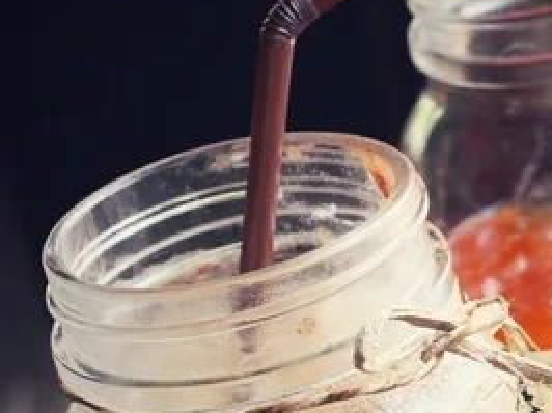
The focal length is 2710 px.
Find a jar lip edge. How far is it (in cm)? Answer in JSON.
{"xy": [225, 281], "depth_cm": 43.2}
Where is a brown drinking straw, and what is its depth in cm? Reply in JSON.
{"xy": [301, 17], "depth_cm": 44.3}
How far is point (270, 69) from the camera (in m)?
0.444
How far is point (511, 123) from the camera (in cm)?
56.1
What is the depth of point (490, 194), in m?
0.573
